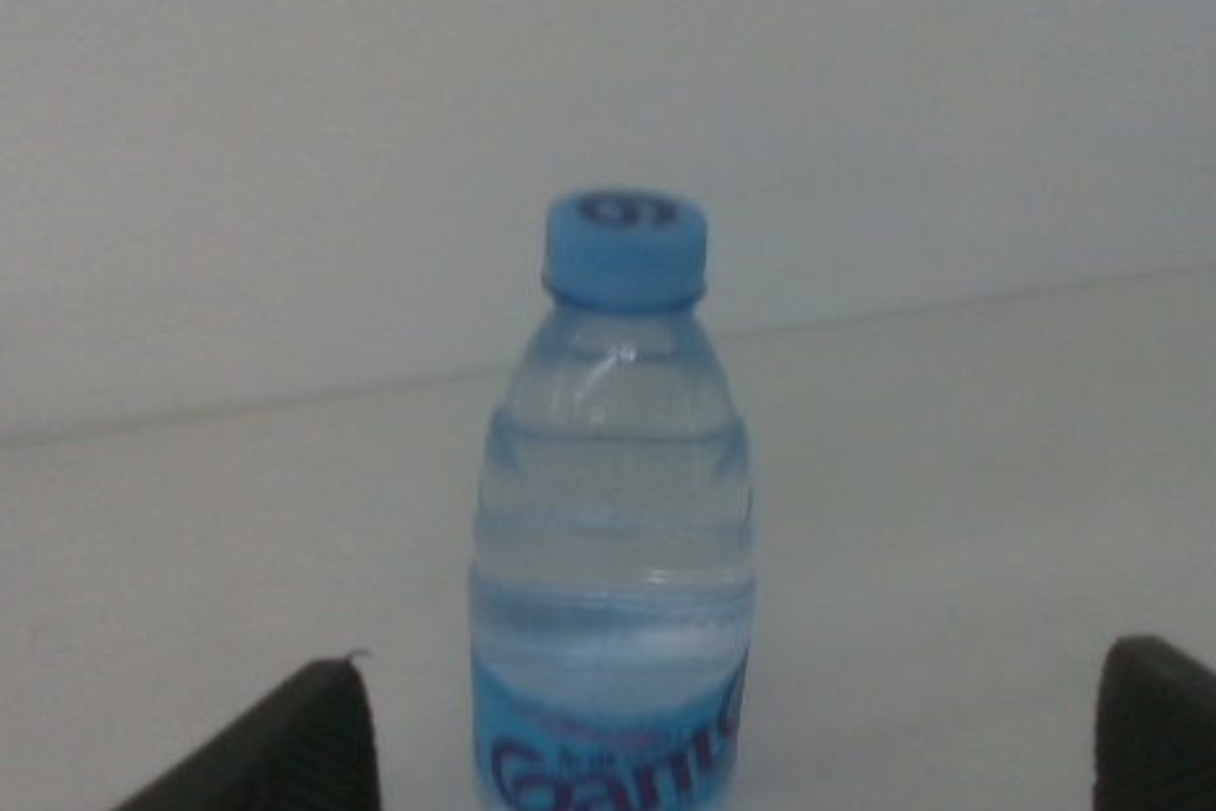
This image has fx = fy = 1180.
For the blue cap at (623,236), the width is 22 millimetres.
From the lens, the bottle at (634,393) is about 224 millimetres away.
